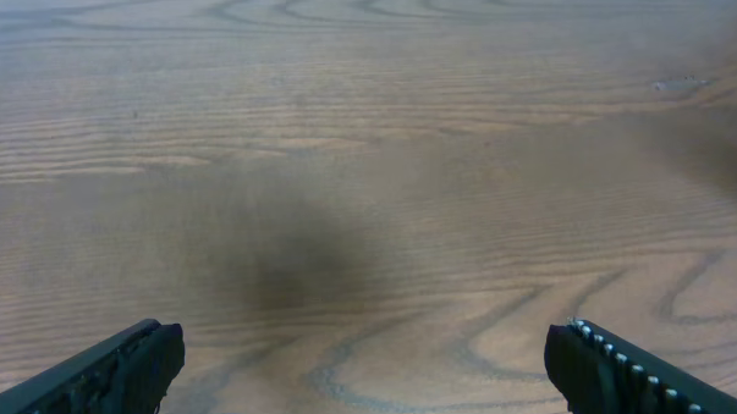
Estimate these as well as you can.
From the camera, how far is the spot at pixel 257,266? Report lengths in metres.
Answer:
The camera is 0.338 metres from the spot at pixel 257,266.
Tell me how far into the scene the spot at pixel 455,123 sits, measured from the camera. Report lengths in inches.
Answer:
17.5 inches or so.
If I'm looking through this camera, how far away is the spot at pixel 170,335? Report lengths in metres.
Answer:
The camera is 0.090 metres from the spot at pixel 170,335.
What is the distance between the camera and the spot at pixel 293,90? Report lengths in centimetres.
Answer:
Close to 44.9 centimetres.
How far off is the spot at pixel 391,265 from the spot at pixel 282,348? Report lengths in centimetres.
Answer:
Roughly 11.3 centimetres.
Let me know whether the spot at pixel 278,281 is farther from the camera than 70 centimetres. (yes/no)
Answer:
no
